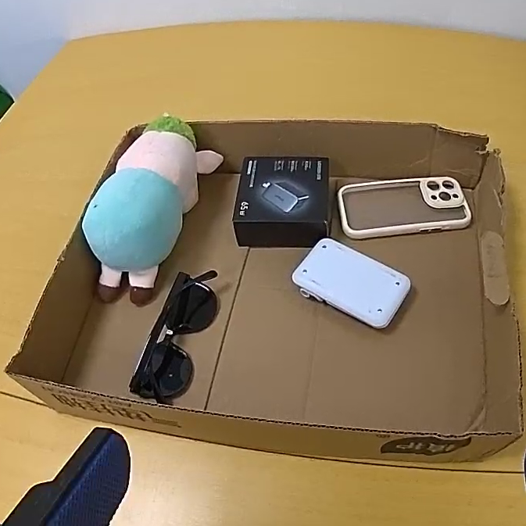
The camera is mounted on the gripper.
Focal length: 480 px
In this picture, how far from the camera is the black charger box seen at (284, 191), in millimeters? 512 millimeters
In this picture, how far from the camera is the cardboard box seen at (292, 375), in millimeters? 447 millimeters
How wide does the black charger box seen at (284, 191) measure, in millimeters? 101 millimeters
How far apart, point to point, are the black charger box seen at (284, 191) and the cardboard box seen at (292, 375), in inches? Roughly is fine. 8 inches
